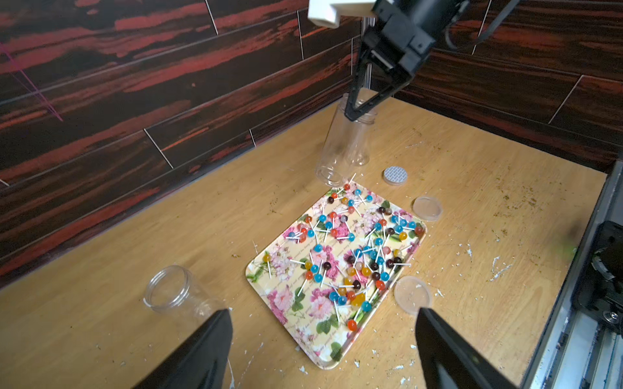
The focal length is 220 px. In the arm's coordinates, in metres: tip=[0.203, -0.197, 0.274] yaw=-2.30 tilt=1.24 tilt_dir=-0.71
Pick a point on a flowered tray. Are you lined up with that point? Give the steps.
Flowered tray: at (306, 313)
Where the gripper would land if lowered vertically: (335, 388)
Gap right in the image ≈ -0.040 m
Gap up in the image ≈ 0.086 m
Image right, in the arm's axes = (cos(yaw), sin(yaw)) = (cos(-2.30), sin(-2.30)) = (-0.666, -0.746)
Image up, in the arm's axes = (-sin(yaw), cos(yaw)) = (0.746, -0.666)
Move = gap right × image right + gap up × image up = -0.040 × (-0.666, -0.746) + 0.086 × (0.746, -0.666) = (0.091, -0.027) m
Goal = tip + move = (0.203, -0.197) + (0.091, -0.027) = (0.294, -0.224) m
Length of the move = √(0.091² + (-0.027)²) = 0.095 m
Lined up (within 0.02 m)? 0.095 ≥ 0.02, so no
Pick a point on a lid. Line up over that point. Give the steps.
Lid: at (427, 207)
Where the gripper would land if lowered vertically: (335, 388)
Gap right in the image ≈ 0.209 m
Gap up in the image ≈ 0.274 m
Image right, in the arm's axes = (cos(yaw), sin(yaw)) = (cos(-2.30), sin(-2.30)) = (-0.666, -0.746)
Image up, in the arm's axes = (-sin(yaw), cos(yaw)) = (0.746, -0.666)
Move = gap right × image right + gap up × image up = 0.209 × (-0.666, -0.746) + 0.274 × (0.746, -0.666) = (0.065, -0.338) m
Goal = tip + move = (0.203, -0.197) + (0.065, -0.338) = (0.268, -0.535) m
Length of the move = √(0.065² + (-0.338)²) = 0.344 m
Already lined up (within 0.02 m)? 0.344 ≥ 0.02, so no
